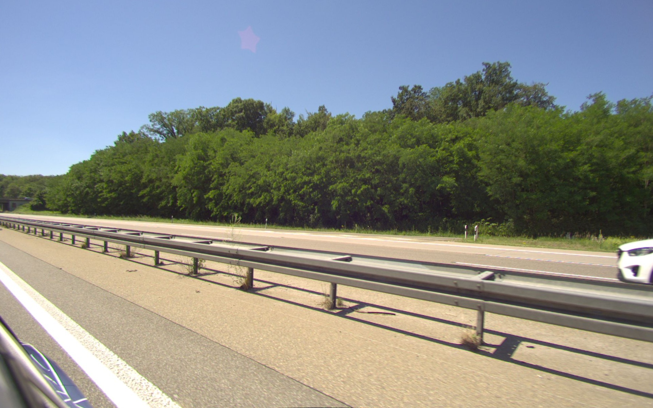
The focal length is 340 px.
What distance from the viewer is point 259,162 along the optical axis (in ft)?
151

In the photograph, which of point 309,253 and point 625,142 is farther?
point 625,142

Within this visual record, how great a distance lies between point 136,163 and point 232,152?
26.8 m

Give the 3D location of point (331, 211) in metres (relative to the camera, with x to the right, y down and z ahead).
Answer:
(1.26, 1.06, 41.83)

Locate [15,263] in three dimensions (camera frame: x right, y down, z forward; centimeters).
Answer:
(-836, 160, 926)

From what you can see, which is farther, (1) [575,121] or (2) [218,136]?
(2) [218,136]

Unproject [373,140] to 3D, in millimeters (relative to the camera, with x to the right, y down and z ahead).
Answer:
(5804, -6761, 37889)

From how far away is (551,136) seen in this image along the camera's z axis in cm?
3327

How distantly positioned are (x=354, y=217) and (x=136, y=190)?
154 ft

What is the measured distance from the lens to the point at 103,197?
74102 mm

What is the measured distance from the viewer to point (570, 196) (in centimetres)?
3221

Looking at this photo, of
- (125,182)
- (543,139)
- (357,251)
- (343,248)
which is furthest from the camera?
(125,182)

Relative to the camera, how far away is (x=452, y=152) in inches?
1449

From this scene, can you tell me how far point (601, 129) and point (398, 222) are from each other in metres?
21.9

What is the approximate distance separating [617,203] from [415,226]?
1934 centimetres

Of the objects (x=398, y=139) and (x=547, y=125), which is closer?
(x=547, y=125)

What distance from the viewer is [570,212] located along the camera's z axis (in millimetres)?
34457

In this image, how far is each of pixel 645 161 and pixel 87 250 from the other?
147 feet

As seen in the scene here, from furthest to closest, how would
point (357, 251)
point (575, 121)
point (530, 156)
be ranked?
point (575, 121) → point (530, 156) → point (357, 251)

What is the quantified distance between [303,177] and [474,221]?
2003 centimetres

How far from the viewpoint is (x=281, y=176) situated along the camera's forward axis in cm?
4457

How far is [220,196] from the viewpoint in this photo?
166 ft

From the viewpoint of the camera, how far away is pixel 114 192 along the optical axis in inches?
2884
